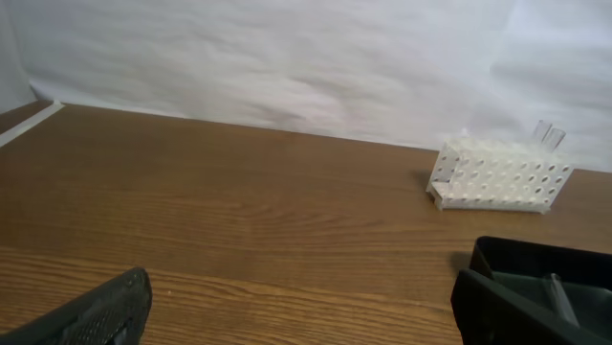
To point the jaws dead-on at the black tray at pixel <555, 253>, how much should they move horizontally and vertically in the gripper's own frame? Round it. right by 26 centimeters, down by 15 centimeters
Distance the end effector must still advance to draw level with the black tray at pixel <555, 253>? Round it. 21 centimeters
